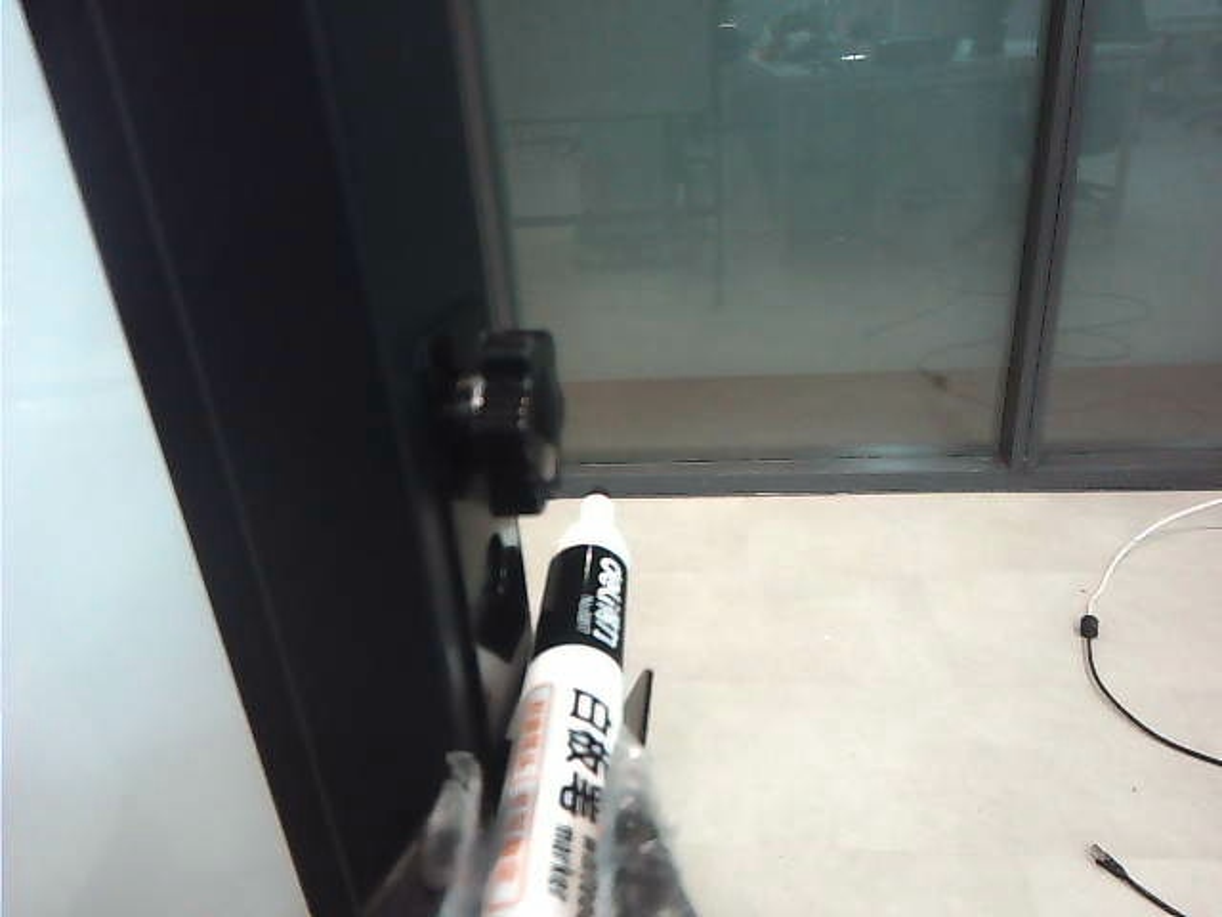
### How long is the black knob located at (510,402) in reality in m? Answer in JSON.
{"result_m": 0.022}

